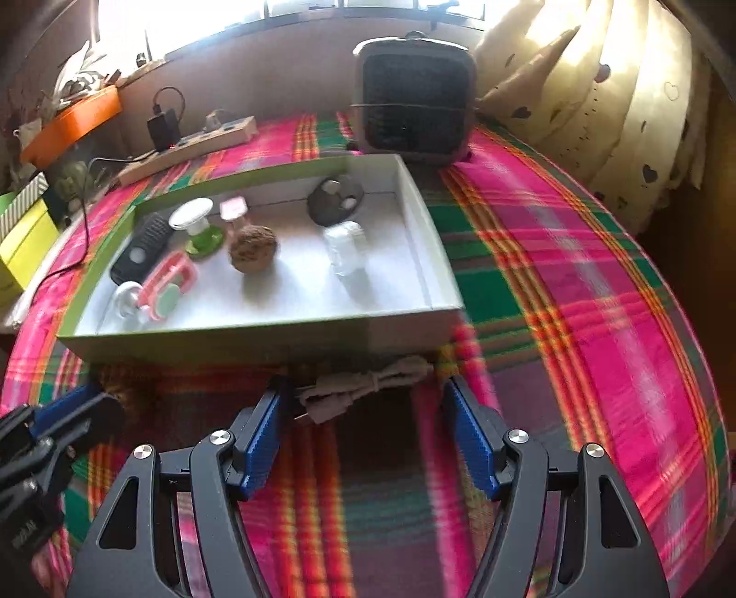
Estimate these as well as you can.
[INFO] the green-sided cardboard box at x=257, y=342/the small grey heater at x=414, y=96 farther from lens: small grey heater
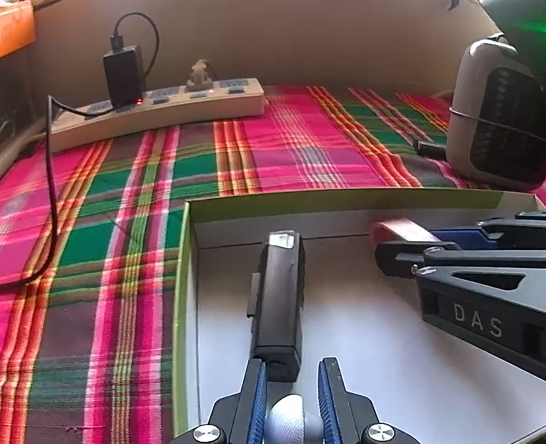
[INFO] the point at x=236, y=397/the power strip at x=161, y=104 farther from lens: power strip at x=161, y=104
